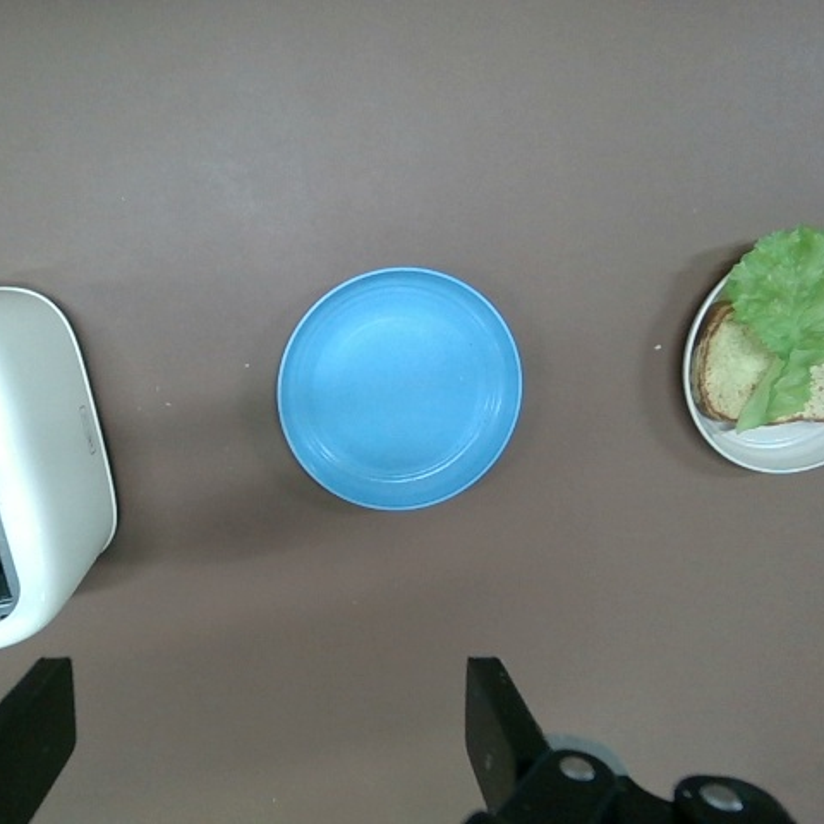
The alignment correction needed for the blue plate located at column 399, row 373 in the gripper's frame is 7.9 cm right and 6.6 cm up.
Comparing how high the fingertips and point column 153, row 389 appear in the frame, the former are lower.
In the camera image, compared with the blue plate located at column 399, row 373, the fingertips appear lower.
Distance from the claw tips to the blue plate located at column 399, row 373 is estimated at 40.7 cm.
